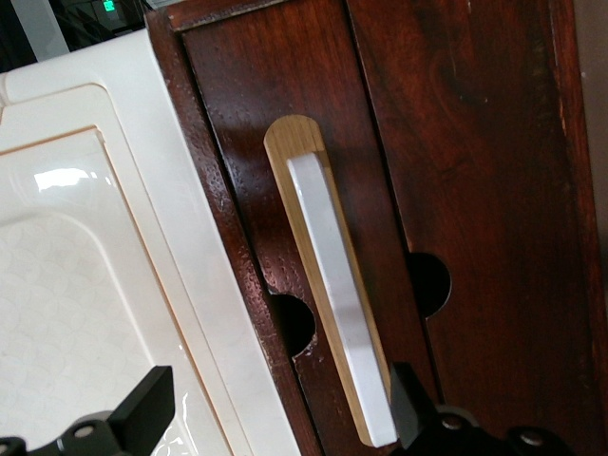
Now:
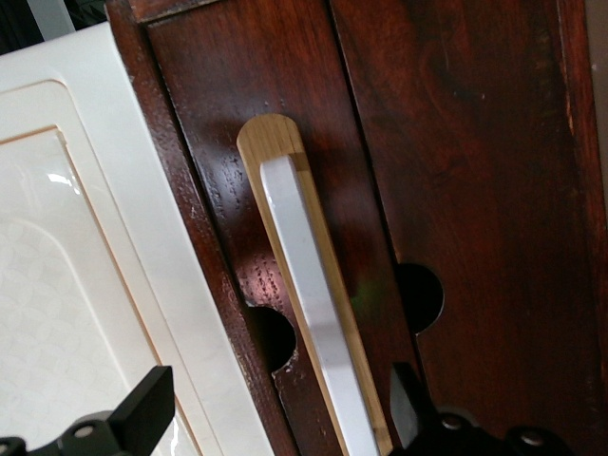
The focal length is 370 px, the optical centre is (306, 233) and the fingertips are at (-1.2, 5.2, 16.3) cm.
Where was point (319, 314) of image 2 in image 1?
[343, 297]
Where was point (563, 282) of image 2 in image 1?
[558, 269]
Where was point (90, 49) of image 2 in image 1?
[129, 55]
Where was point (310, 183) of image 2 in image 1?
[331, 179]
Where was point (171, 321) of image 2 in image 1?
[199, 309]
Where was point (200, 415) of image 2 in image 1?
[225, 398]
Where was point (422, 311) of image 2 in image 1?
[431, 296]
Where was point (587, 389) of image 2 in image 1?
[580, 367]
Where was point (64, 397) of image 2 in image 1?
[95, 383]
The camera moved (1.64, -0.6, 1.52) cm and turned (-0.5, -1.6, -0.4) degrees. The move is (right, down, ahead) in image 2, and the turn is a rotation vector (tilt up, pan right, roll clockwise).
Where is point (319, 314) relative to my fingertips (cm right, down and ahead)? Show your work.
Match in image 1: (343, 297)
Lens distortion: small
Corrected for the turn = (343, 297) rotated by (0.5, 1.6, 0.4) degrees = (353, 294)
Shift in x = 353 - 319 = 34 px
Pixels from centre = 353 - 306 = 47 px
Depth = (focal length * move right - pixels from centre * move ahead) / shift = (370 * 1.64 - 47 * 1.52) / 34 = (606.8 - 71.44) / 34 = 535.36 / 34 = 15.7 cm
Right of the camera = (x - centre x) * depth / focal length = (319 - 306) * 15.7 / 370 = 0.6 cm
Down from the camera = (y - centre y) * depth / focal length = (314 - 233) * 15.7 / 370 = 3.4 cm
Offset = (right, down, depth) - fingertips = (0.6, 3.4, 15.7) - (-1.2, 5.2, 16.3) = (1.8, -1.8, -0.6) cm
Between the fingers? maybe
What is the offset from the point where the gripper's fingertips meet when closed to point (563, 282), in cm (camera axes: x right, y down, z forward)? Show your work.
Match in image 1: (558, 269)
Lens distortion: small
Corrected for the turn = (558, 269) rotated by (0.5, 1.6, 0.4) degrees = (573, 268)
Shift in y = 268 - 282 = -14 px
Pixels from centre = 268 - 233 = 35 px
Depth = (focal length * move down - pixels from centre * move ahead) / shift = (370 * (-0.6) - 35 * 1.52) / (-14) = (-222 - 53.2) / (-14) = -275.2 / (-14) = 19.7 cm
Right of the camera ≈ 13.9 cm
Down from the camera ≈ 2.6 cm
Offset = (right, down, depth) - fingertips = (13.9, 2.6, 19.7) - (-1.2, 5.2, 16.3) = (15.1, -2.6, 3.4) cm
Between the fingers? no
